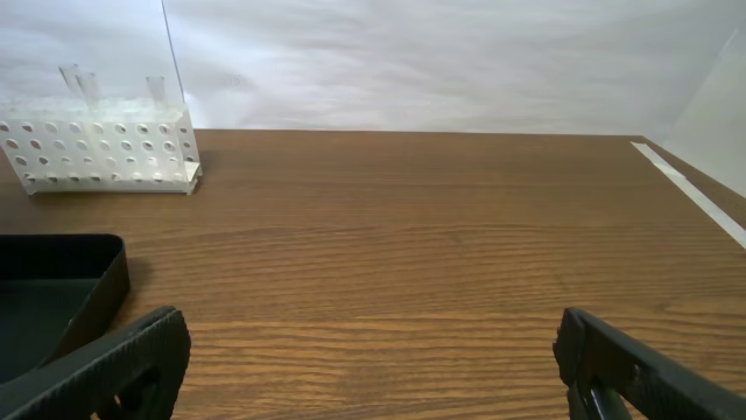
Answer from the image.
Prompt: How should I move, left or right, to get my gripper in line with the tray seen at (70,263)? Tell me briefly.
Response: Left!

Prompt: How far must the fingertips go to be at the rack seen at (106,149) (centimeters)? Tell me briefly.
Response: Something like 42.0 cm.

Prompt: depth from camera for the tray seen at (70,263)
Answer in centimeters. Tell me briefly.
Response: Estimated at 30.9 cm.

